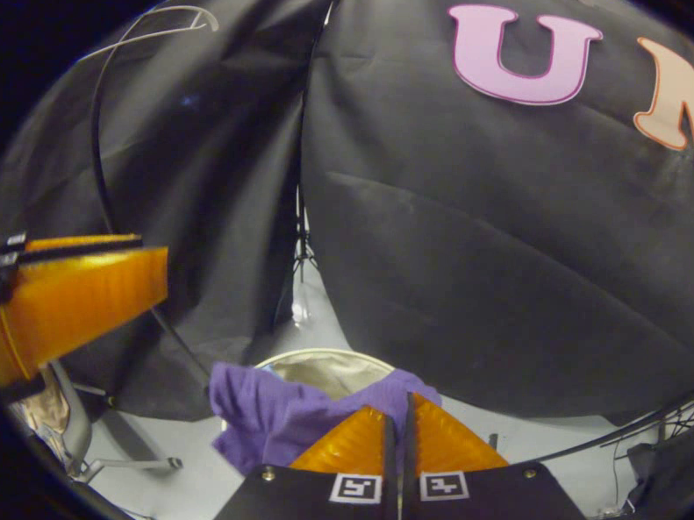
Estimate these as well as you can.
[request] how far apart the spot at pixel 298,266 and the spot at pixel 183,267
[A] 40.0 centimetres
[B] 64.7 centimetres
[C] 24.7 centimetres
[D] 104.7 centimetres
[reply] A
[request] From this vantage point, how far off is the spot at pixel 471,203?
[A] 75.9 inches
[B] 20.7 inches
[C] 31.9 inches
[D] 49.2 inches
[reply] B
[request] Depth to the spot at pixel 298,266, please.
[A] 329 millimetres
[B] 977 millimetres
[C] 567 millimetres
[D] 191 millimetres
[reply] B
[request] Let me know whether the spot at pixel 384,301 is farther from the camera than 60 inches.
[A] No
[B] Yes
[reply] A
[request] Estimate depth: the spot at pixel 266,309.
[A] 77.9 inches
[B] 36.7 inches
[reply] B
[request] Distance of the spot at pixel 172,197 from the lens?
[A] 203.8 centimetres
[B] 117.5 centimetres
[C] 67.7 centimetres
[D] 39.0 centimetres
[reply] C
